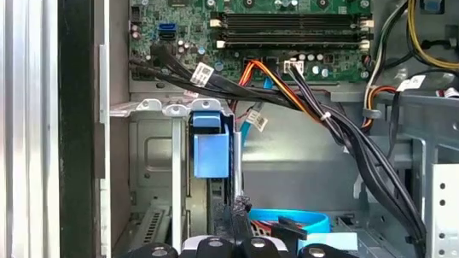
Is the blue bracket near 211,146 small enough across to fit a 2 inches opening? (yes/no)
yes
Tell me how far into the scene the blue bracket near 211,146 sits, measured from the camera. A rough figure will do.
roughly 8 inches
